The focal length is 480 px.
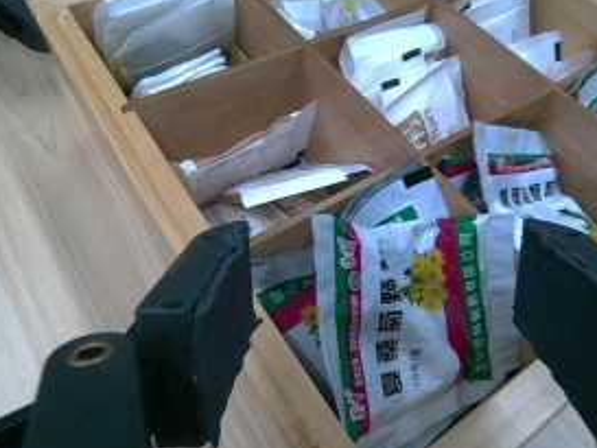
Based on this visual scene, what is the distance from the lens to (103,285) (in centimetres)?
21.1

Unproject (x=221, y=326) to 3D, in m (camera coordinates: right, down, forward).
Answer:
(-0.012, 0.017, 0.078)

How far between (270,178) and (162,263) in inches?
2.39

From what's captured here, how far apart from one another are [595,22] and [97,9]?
22.0 centimetres

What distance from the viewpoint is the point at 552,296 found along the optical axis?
8.1 centimetres

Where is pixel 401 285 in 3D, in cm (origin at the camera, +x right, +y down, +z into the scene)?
(3.1, 1.8, 14.1)

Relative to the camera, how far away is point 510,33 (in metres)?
0.23

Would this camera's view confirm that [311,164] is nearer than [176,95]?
No

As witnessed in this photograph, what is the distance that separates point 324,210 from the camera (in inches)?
5.45

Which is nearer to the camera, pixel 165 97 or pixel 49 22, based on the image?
pixel 165 97

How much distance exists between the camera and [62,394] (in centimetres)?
5.9

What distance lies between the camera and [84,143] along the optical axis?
0.838 ft

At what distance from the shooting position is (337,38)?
0.19m

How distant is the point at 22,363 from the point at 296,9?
0.608 ft

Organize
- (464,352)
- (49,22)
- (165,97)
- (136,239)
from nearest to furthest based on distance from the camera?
1. (464,352)
2. (165,97)
3. (49,22)
4. (136,239)

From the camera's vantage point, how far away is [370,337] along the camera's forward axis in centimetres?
12.8

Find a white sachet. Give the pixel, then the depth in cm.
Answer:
[407, 326], 13.0 cm

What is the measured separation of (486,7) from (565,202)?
0.349ft
